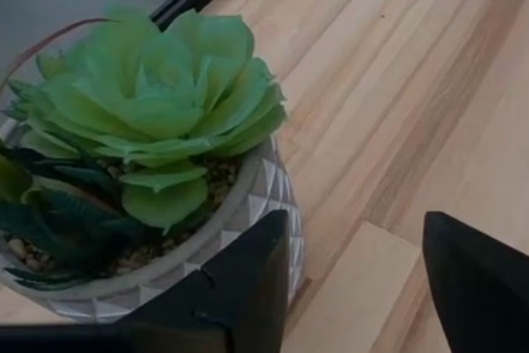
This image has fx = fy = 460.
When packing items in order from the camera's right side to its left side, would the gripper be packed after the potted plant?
no

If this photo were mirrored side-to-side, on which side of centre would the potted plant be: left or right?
right

